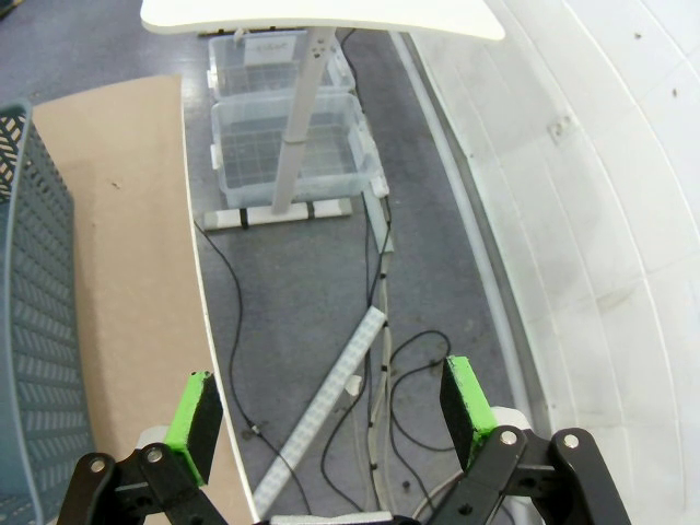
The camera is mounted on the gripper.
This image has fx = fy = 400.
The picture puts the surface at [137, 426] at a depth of 0.9 ft.
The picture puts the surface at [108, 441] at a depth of 0.9 ft.
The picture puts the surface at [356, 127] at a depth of 4.6 ft.
